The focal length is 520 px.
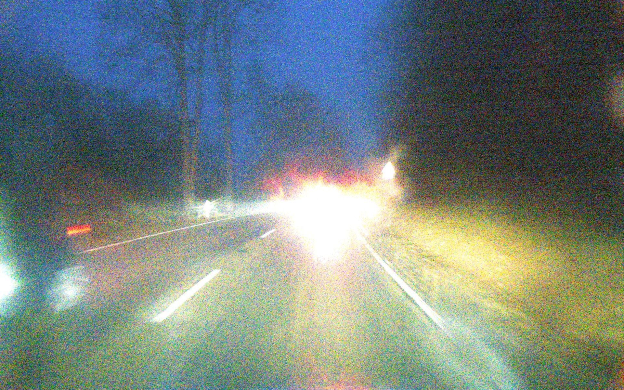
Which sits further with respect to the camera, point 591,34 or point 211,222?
point 211,222

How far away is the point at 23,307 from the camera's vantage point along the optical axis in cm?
505

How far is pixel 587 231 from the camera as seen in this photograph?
8.11 m

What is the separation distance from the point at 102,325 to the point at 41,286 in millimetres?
932

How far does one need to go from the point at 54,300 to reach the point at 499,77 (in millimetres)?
16778

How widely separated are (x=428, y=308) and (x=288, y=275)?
3.17 m

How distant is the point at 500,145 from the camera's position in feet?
57.8

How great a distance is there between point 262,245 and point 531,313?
1013 centimetres

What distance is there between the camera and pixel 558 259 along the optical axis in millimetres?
7723

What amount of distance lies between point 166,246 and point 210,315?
8.00m

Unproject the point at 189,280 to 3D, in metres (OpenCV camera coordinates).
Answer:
(-2.09, 1.39, 8.58)

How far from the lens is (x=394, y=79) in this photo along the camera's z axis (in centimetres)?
3097

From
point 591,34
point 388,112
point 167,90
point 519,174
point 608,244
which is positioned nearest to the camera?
point 591,34

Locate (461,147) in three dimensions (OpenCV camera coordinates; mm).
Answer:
(7093, -2084, 25890)

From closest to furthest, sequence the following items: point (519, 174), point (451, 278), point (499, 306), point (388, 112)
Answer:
point (499, 306), point (451, 278), point (519, 174), point (388, 112)

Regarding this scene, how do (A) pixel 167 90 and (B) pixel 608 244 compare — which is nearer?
(B) pixel 608 244

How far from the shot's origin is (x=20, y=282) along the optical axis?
16.9 ft

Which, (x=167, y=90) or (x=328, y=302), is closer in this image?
(x=328, y=302)

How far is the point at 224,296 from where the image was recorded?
7829 mm

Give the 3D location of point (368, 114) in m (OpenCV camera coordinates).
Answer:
(3.35, -4.84, 34.44)

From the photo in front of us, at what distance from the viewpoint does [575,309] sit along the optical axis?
625 centimetres

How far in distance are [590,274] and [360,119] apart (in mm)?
28309

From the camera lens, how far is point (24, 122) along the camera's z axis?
197 ft
